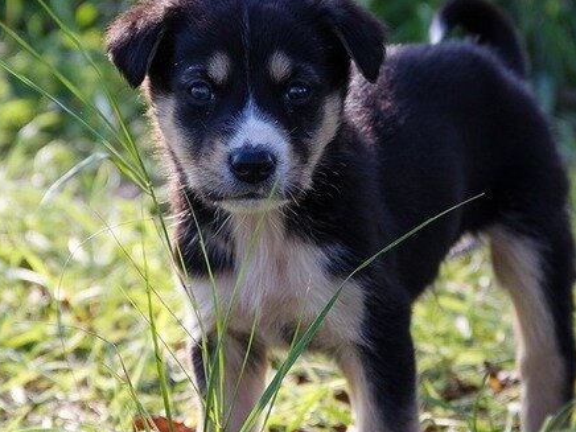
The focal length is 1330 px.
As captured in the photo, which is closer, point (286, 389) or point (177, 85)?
point (177, 85)

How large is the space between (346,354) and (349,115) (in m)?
0.66

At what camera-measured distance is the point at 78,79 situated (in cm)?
648

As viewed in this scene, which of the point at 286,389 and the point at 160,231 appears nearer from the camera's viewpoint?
the point at 160,231

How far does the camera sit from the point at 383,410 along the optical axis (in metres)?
3.24

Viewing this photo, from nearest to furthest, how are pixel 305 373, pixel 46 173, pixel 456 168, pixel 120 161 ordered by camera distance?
pixel 120 161 < pixel 456 168 < pixel 305 373 < pixel 46 173

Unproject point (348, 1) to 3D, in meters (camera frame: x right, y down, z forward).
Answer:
(0.15, -0.54, 3.34)

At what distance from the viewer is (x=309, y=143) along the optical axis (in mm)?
3197

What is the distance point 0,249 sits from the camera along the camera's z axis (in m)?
4.99

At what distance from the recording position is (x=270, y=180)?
3.05 metres

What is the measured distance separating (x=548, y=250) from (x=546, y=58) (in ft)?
9.91

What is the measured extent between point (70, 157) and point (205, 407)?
10.6ft

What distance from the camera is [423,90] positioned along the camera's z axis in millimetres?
3797

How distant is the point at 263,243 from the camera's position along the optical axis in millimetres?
3293

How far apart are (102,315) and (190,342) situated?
1.32 m

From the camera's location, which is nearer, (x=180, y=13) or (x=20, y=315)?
(x=180, y=13)

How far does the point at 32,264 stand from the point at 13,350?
468 mm

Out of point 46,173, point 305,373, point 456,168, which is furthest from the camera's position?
point 46,173

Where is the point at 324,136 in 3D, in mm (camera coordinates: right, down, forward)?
(90, -196, 3275)

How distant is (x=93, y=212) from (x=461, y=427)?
1.82 metres

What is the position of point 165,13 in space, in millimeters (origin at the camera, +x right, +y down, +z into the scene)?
(-302, -500, 3283)

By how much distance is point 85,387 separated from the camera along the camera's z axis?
4.26m

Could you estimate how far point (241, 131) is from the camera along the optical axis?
307cm
